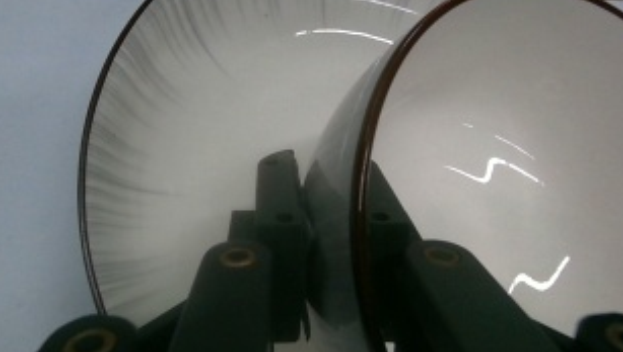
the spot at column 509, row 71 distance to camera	10.7 centimeters
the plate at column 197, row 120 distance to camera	13.1 centimeters
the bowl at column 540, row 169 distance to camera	12.5 centimeters
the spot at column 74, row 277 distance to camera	11.4 centimeters
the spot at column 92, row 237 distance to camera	9.3 centimeters
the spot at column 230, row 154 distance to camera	13.5 centimeters
